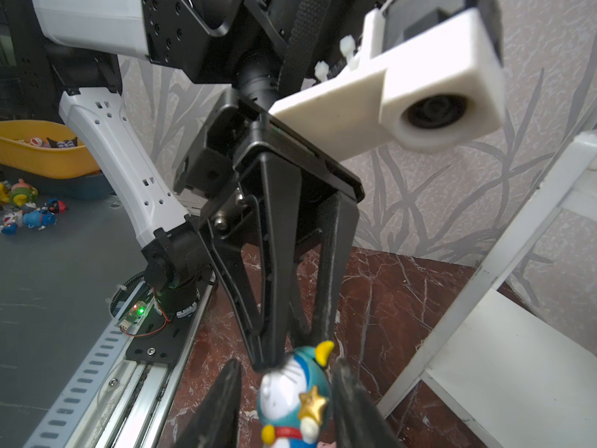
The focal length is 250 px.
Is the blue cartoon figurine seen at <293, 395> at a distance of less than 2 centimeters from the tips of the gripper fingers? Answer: Yes.
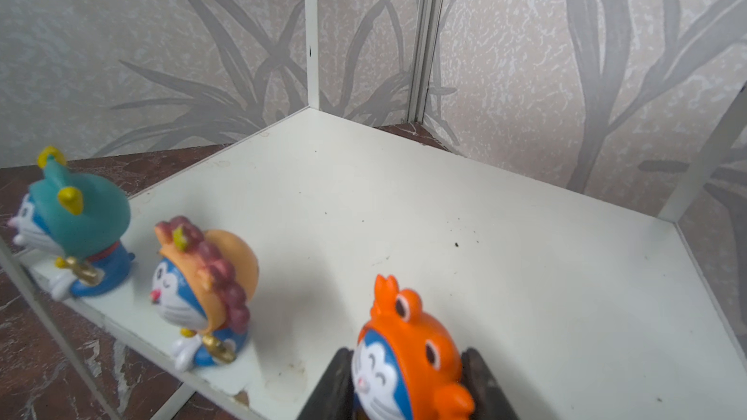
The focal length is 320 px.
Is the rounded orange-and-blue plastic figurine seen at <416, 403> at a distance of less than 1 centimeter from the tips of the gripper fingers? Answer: No.
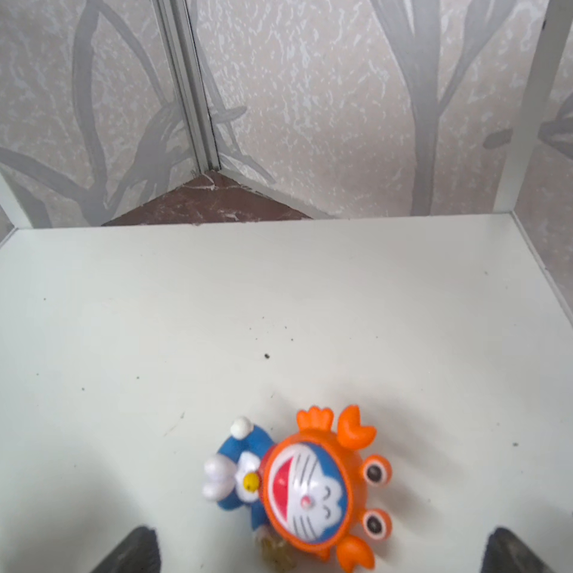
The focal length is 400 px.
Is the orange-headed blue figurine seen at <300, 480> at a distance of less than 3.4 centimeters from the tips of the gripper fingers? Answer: Yes.
